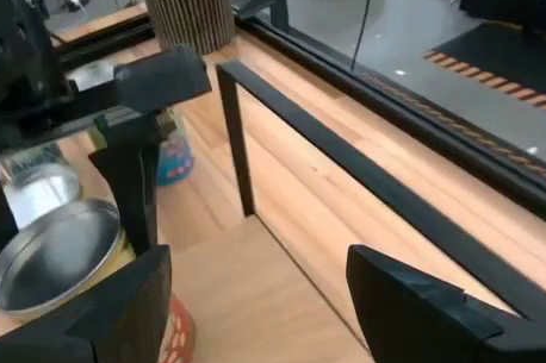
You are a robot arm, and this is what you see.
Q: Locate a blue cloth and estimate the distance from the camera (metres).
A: No blue cloth visible.
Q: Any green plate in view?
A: Nope.
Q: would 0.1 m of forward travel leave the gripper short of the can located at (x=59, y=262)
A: Nope.
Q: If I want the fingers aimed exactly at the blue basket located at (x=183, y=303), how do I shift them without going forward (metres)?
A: Blue basket not found.
